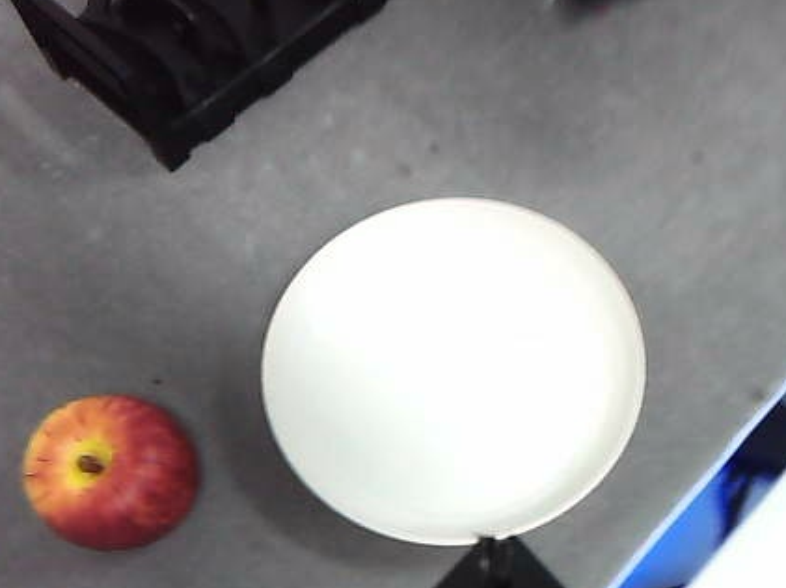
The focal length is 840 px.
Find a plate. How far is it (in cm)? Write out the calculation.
Location: (453, 365)
Edges: (263, 372), (645, 372)
Apparent span = 645 - 263 = 382 px
Actual span ≈ 20.3 cm
Depth = focal length * actual span / apparent span = 840 * 20.3 / 382 = 44.6 cm
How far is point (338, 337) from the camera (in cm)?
46.2
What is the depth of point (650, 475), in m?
0.442
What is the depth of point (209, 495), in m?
0.435
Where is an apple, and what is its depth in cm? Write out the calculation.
Location: (108, 471)
Edges: (110, 395), (110, 549)
Apparent span = 549 - 395 = 154 px
Actual span ≈ 7.2 cm
Depth = focal length * actual span / apparent span = 840 * 7.2 / 154 = 39.3 cm
